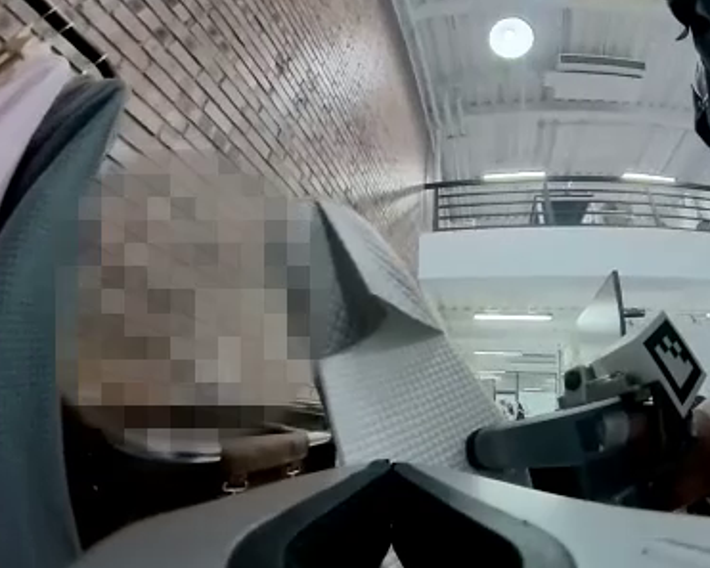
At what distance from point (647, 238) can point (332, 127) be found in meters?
3.512

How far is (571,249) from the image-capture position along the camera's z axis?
2.669 m

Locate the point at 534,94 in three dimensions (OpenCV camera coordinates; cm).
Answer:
(271.5, -311.6, 373.8)

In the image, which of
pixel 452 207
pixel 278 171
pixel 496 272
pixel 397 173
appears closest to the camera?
pixel 278 171

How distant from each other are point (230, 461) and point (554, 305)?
427.8cm

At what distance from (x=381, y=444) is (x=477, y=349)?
5.614 m

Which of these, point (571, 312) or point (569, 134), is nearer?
point (571, 312)

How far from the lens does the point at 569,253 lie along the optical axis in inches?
104.93

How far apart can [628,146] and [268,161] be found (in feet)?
19.973

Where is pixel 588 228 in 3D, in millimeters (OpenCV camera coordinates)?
(2591, -715, 2670)

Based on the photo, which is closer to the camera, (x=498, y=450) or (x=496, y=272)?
(x=498, y=450)

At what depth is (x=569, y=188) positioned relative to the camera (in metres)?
3.112

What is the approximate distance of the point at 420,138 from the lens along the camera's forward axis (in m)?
3.676

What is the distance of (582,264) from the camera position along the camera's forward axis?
2.566m

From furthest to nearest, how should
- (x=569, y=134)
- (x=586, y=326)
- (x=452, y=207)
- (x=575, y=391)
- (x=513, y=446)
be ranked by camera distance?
(x=569, y=134) > (x=452, y=207) > (x=586, y=326) > (x=575, y=391) > (x=513, y=446)

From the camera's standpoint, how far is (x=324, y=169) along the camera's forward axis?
140.1cm

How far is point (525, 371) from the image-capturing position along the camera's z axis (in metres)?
4.629

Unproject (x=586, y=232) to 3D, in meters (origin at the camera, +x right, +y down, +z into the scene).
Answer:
(2.556, -0.665, 2.665)

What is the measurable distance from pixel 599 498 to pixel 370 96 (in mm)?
2482

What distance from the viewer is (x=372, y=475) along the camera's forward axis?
0.086 metres

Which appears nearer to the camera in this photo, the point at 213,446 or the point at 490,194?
the point at 213,446

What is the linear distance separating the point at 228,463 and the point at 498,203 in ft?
12.996

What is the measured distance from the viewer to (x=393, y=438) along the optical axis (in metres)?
0.134
